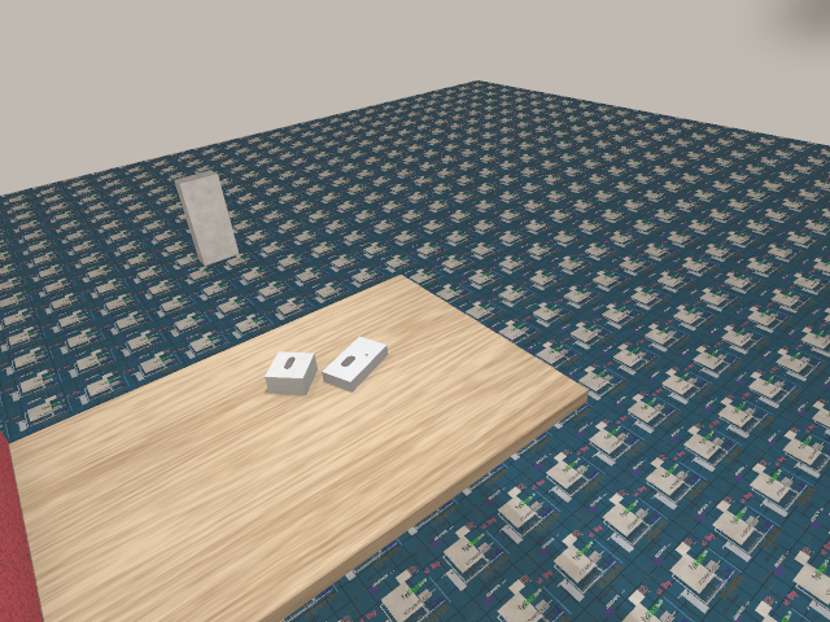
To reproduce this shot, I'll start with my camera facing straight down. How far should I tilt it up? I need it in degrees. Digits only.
56
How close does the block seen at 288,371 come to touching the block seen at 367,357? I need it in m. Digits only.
0.020
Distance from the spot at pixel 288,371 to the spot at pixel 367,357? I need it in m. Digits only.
0.134
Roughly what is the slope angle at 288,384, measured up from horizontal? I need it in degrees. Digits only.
88
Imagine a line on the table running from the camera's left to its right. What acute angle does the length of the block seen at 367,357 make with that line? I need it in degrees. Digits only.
60
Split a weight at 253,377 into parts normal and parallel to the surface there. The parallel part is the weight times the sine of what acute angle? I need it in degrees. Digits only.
0
